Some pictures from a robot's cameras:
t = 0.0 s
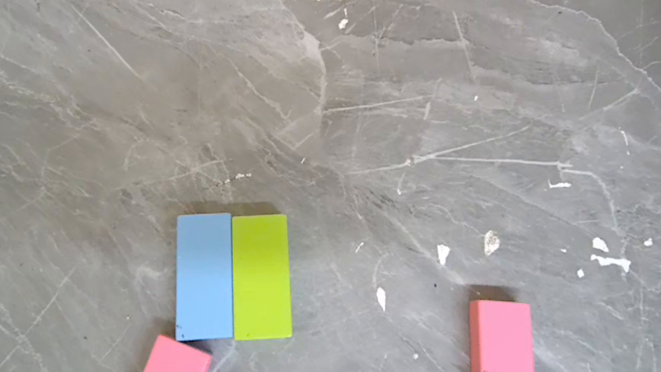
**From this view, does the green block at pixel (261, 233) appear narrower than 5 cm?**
yes

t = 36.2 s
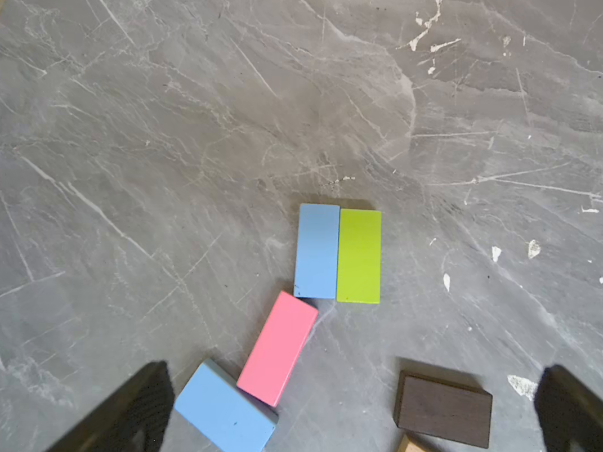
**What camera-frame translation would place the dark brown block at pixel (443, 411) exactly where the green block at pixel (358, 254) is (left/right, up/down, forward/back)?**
5.4 cm left, 8.9 cm up, 2.2 cm forward

